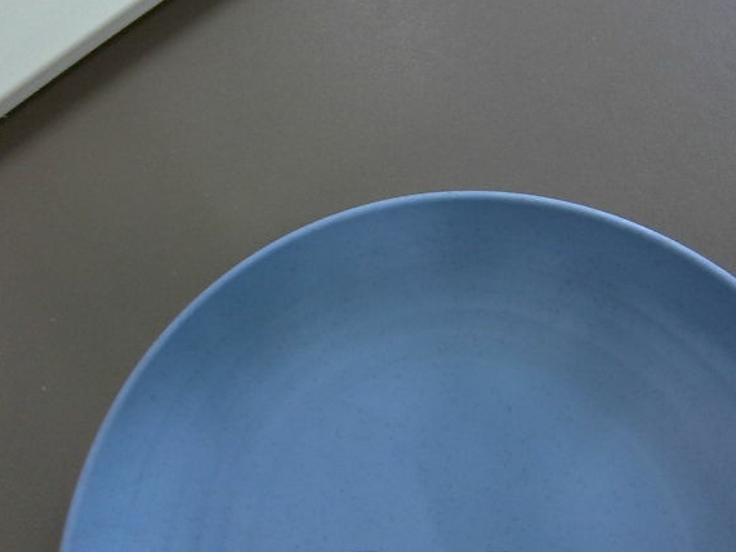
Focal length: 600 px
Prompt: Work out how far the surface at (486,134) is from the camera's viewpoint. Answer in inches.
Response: About 7.9 in from the camera.

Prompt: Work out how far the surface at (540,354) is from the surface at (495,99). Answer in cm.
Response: Somewhere around 8.7 cm.

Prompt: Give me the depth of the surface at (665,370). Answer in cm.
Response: Around 16.9 cm.

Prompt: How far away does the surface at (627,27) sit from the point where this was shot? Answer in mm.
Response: 199 mm from the camera.

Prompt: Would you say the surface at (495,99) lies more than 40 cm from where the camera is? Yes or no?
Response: no

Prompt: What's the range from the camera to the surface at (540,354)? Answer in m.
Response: I'd say 0.179 m.

